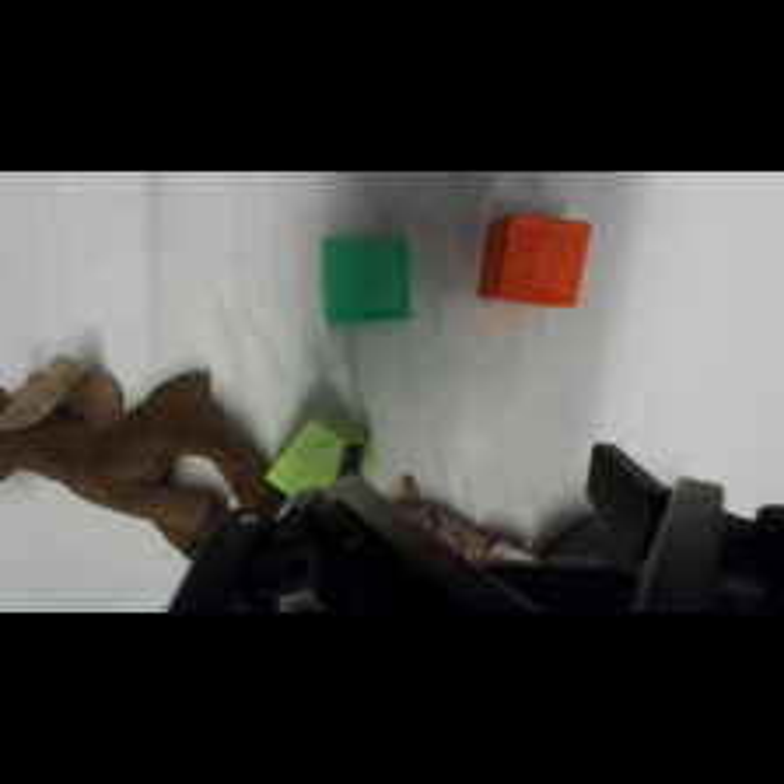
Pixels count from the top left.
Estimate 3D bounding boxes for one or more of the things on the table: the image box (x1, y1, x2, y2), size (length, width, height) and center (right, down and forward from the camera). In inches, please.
1. red block: [480, 214, 592, 308], [2.3, 2.2, 2.2], [3.8, -3.5, 12.0] in

